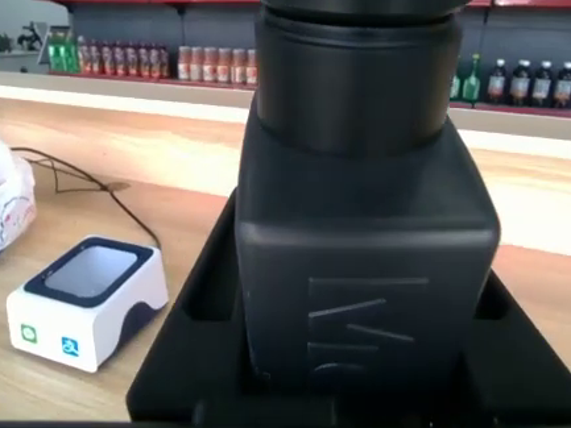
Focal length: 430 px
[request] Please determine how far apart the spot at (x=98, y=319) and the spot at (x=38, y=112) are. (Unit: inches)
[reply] 21.8 in
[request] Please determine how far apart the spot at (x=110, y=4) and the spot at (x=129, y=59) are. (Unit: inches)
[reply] 15.9 in
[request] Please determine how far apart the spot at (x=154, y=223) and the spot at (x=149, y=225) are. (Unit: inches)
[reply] 0.3 in
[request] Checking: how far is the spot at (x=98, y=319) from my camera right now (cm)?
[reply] 36.1 cm
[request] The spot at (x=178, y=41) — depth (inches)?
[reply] 86.9 in
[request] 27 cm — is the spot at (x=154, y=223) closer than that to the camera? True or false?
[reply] false
